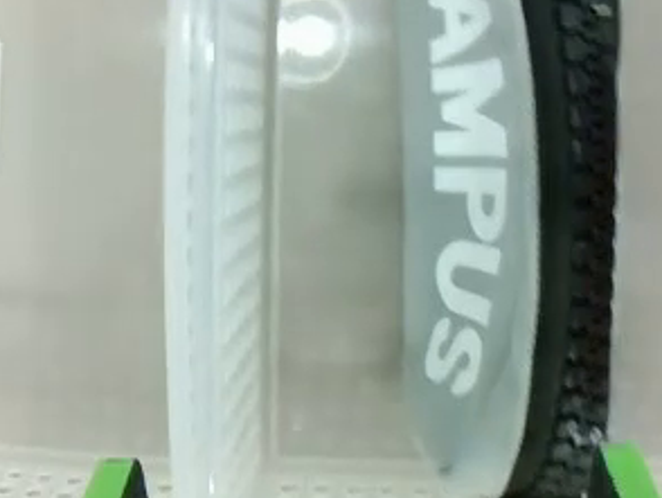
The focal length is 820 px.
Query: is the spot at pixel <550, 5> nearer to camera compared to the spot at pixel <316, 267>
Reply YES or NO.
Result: YES
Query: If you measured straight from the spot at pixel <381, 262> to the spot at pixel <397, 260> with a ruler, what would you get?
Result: approximately 0.006 m
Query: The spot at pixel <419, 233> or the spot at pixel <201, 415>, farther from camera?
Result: the spot at pixel <419, 233>
